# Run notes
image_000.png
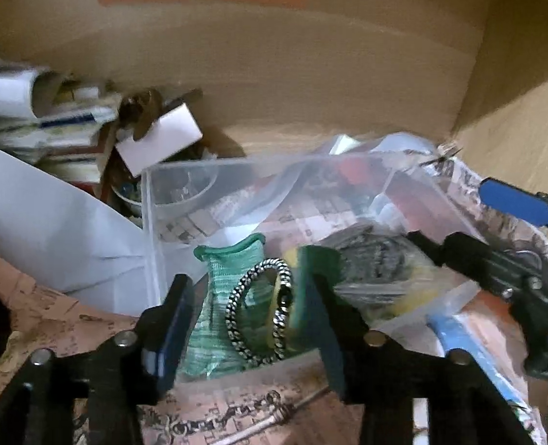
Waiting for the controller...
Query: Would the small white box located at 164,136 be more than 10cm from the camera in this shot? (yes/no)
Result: yes
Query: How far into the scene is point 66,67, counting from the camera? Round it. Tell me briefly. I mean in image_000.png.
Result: 21cm, roughly.
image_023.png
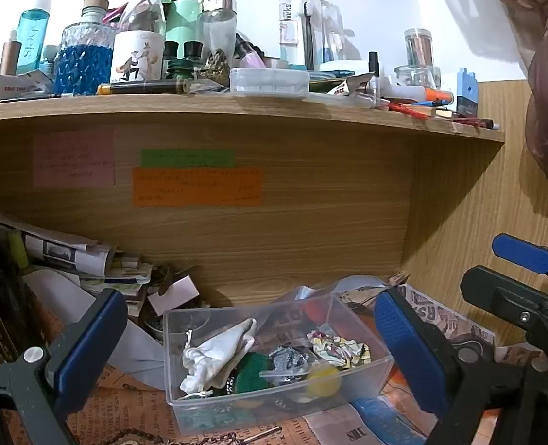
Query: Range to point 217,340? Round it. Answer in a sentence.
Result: It's about 31cm away.
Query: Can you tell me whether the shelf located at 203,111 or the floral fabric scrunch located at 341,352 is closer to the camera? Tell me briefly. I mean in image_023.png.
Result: Going with the shelf.
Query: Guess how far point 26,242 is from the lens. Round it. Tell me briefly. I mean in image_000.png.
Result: 15cm, roughly.
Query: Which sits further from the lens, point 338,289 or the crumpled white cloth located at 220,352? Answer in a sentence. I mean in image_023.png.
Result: Point 338,289 is further.
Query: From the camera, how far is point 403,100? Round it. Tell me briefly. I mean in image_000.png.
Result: 37cm, roughly.
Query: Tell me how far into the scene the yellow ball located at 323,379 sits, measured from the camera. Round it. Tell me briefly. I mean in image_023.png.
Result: About 28cm.
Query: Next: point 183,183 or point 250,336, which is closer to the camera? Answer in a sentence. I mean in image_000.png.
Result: It looks like point 250,336 is nearer.
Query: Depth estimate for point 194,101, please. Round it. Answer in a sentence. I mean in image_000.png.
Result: That's 29cm.
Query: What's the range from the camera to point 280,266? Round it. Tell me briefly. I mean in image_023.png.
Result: Somewhere near 53cm.
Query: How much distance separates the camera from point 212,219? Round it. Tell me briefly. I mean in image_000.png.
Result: Around 27cm.
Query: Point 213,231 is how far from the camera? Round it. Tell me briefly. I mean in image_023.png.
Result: Maybe 47cm.
